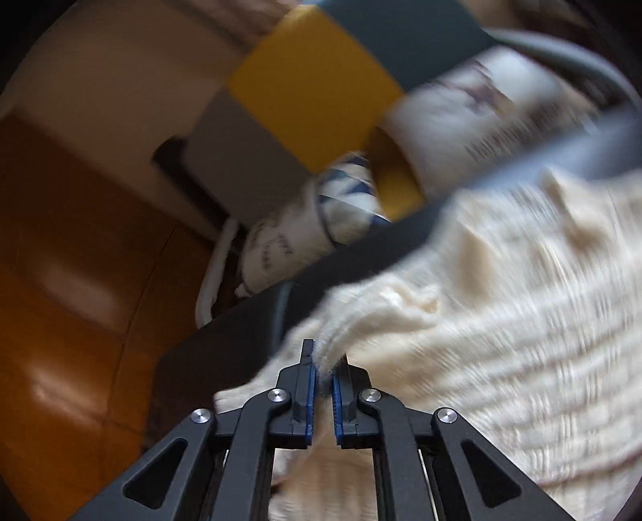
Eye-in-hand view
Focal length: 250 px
<question>Tell which is farther away: the surface at [382, 362] or the surface at [415, 134].</question>
<answer>surface at [415, 134]</answer>
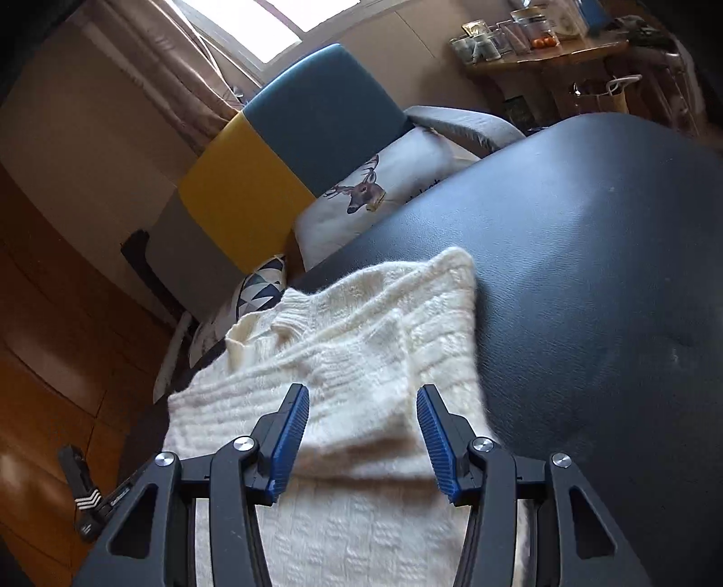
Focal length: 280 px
<question>Tell which is farther away: the surface at [470, 270] or the surface at [192, 303].</question>
<answer>surface at [192, 303]</answer>
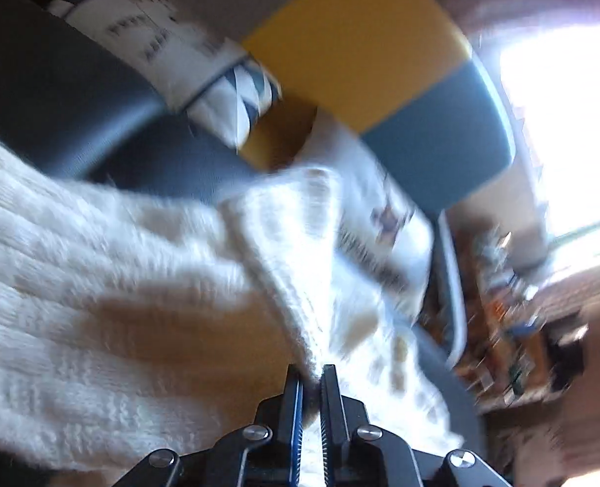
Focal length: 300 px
<question>Tell which is farther away: the surface at [518, 224] or the surface at [234, 117].</question>
<answer>surface at [518, 224]</answer>
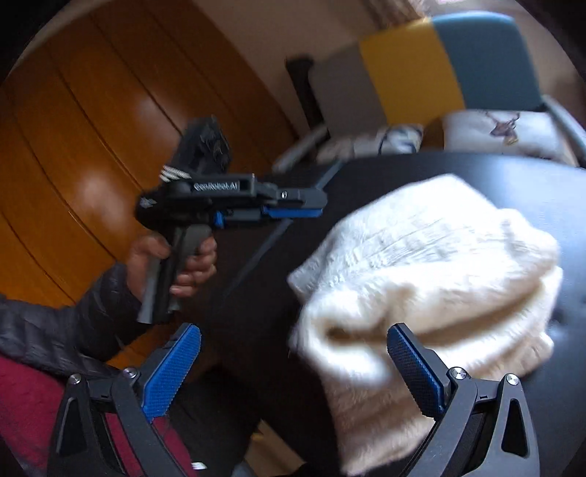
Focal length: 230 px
<question>Tell which is farther away: the surface at [275, 338] or the surface at [229, 114].</question>
<answer>surface at [229, 114]</answer>
